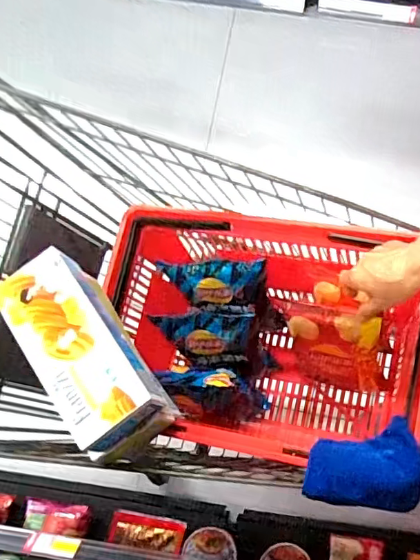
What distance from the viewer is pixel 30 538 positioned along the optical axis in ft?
3.050

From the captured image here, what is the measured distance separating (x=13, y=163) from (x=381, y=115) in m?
1.170

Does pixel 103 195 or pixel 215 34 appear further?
pixel 215 34

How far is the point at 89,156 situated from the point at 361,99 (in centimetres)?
102.6

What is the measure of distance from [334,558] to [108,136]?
0.939 m

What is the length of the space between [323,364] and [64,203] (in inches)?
18.86

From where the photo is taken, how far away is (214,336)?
81.0 centimetres

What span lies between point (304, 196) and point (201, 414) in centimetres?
35.3

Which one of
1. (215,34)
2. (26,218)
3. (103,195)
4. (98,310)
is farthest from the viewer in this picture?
(215,34)

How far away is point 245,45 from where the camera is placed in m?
1.641

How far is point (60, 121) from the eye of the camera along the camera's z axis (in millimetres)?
795

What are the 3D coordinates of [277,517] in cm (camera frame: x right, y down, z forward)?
(16.9, 58.4, 116.0)

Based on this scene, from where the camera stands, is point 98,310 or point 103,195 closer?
point 98,310

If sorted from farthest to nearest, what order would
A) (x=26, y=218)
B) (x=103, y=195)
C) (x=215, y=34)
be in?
1. (x=215, y=34)
2. (x=103, y=195)
3. (x=26, y=218)

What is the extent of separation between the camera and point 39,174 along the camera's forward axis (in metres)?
0.852

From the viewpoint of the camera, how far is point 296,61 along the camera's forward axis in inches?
64.42

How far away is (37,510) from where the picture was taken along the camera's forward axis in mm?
1215

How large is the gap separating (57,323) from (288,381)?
0.450 metres

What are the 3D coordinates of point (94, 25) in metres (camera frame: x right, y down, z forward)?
(-0.311, -0.729, 1.780)

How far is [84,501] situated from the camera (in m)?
1.235

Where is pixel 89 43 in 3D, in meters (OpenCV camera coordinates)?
(-0.335, -0.691, 1.814)

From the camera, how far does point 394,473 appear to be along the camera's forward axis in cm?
56.7

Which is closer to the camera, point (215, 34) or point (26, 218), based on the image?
point (26, 218)
